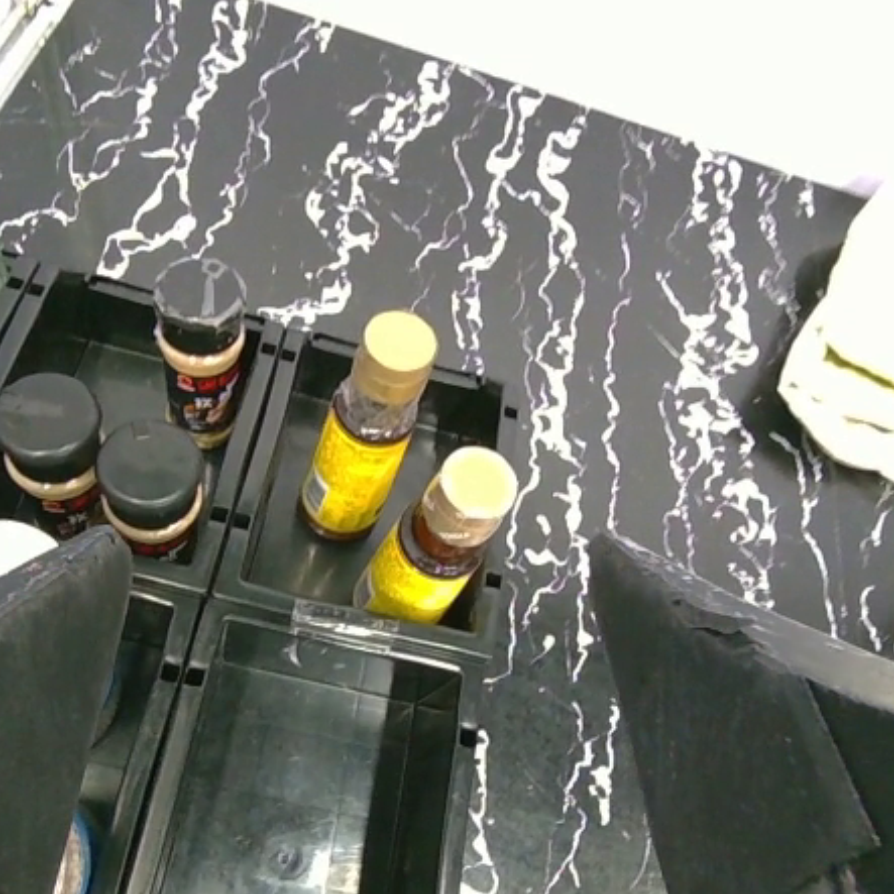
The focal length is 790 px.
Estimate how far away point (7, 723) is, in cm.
9.6
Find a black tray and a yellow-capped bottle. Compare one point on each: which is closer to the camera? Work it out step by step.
Black tray: at (77, 325), depth ≈ 41.9 cm
Yellow-capped bottle: at (368, 426), depth ≈ 32.6 cm
Depths: 32.6 < 41.9
Closer: yellow-capped bottle
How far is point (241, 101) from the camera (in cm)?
55.8
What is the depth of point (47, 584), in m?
0.109
